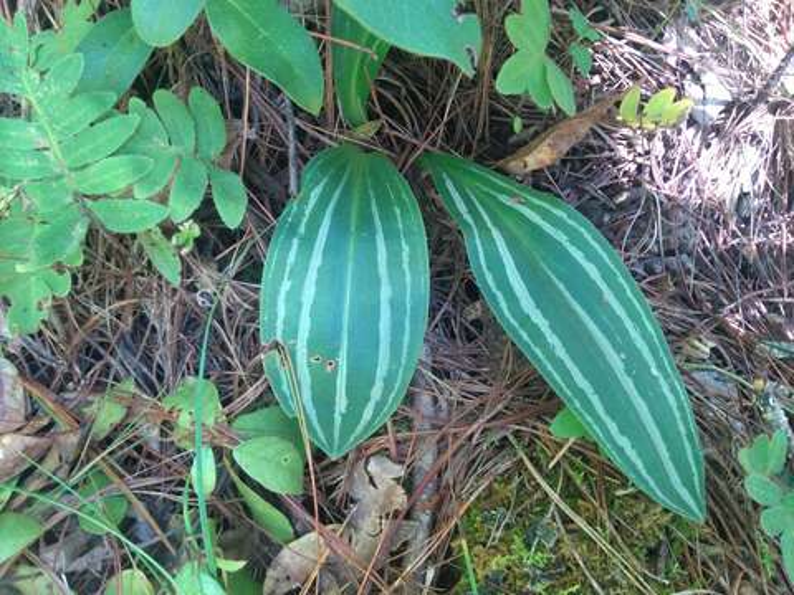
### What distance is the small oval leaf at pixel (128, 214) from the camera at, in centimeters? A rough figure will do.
51 centimeters from the camera.

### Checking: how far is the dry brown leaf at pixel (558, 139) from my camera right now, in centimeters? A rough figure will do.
58 centimeters or so.

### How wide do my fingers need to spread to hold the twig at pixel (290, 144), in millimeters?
I'd put it at 4 millimeters.

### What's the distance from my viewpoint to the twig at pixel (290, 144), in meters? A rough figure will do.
It's roughly 0.58 meters from the lens.

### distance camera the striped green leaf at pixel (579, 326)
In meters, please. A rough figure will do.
Depth: 0.52 meters.

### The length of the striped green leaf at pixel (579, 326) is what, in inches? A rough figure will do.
It comes to about 7 inches.

